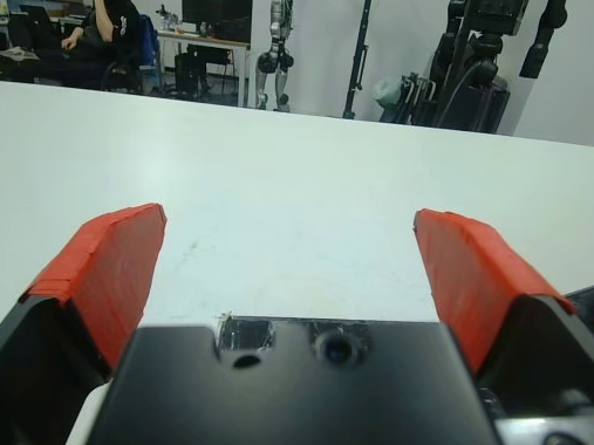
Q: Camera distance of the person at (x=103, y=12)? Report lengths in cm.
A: Maybe 222.7 centimeters.
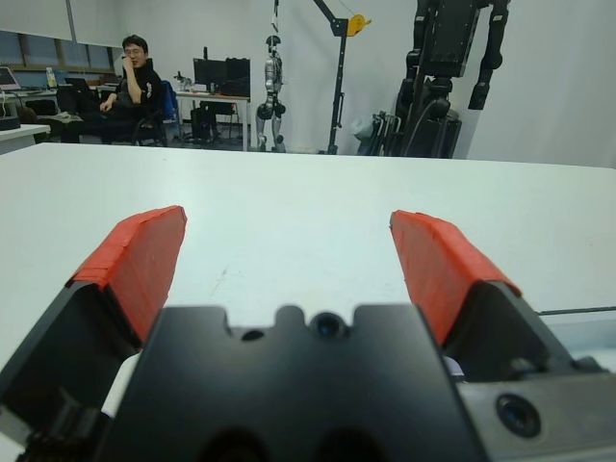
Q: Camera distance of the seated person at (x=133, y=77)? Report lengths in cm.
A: Maybe 225.4 centimeters.
